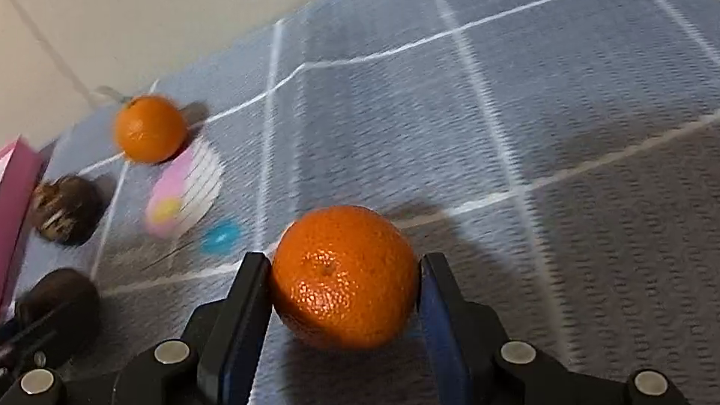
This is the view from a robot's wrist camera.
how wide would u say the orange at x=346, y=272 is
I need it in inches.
1.4 inches

